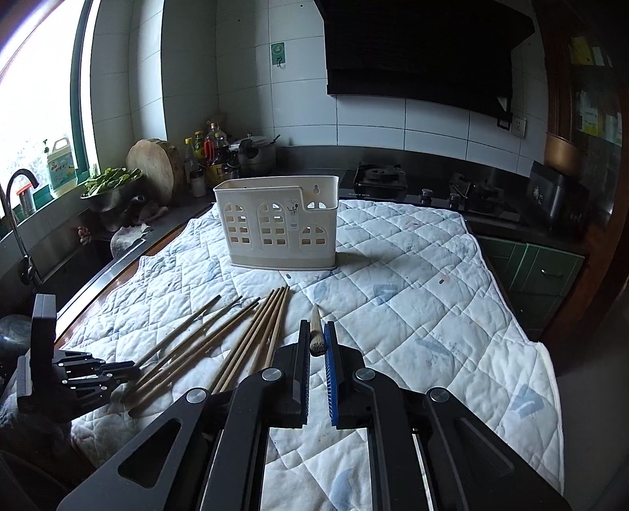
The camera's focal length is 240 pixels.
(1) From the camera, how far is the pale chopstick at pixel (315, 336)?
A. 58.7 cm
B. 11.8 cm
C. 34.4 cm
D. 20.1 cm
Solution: B
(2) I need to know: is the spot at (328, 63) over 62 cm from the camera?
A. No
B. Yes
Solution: B
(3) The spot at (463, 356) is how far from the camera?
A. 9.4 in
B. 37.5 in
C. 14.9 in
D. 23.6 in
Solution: A
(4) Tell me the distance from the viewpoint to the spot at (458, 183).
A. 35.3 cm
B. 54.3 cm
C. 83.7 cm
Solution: C
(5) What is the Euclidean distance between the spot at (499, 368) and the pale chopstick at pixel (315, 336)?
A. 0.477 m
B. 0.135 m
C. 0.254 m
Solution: C
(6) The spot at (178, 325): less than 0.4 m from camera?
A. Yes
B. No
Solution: A
